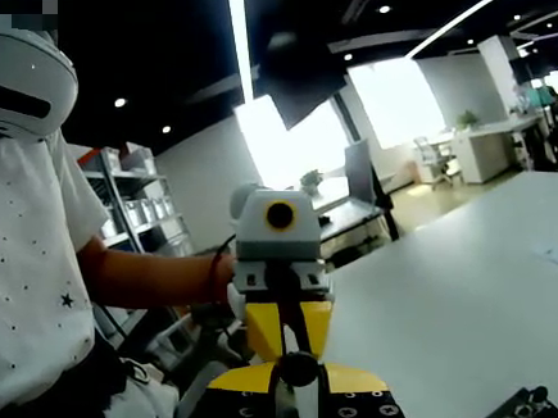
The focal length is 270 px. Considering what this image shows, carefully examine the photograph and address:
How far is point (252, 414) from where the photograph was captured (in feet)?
0.205

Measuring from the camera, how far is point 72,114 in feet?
7.900

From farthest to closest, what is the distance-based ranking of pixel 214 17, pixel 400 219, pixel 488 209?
1. pixel 400 219
2. pixel 214 17
3. pixel 488 209

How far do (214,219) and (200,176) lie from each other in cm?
78.1

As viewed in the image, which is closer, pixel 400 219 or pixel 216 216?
pixel 400 219

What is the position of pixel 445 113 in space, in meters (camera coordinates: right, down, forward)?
(3.151, -1.924, 4.310)

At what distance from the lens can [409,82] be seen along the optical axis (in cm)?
436.8

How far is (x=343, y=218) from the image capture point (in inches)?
38.79

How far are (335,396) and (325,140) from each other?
4558 millimetres

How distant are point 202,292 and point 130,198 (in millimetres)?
3174

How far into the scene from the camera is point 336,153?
14.449 ft

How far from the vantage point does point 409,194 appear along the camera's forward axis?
426.2 cm

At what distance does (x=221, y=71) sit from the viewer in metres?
3.375

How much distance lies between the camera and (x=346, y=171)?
45.56 inches

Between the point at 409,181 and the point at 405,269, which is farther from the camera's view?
the point at 409,181

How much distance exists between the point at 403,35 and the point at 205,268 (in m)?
4.921

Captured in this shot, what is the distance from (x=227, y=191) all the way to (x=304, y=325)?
14.470ft

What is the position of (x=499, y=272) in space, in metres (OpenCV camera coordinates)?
(0.456, 0.120, 0.417)

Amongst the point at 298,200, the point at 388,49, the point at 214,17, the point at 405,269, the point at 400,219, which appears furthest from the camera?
the point at 388,49

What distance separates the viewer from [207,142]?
4.456 metres

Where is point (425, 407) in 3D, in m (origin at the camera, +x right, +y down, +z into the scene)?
(0.190, 0.254, 0.246)

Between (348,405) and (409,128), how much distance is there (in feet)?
16.947

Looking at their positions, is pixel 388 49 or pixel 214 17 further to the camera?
pixel 388 49
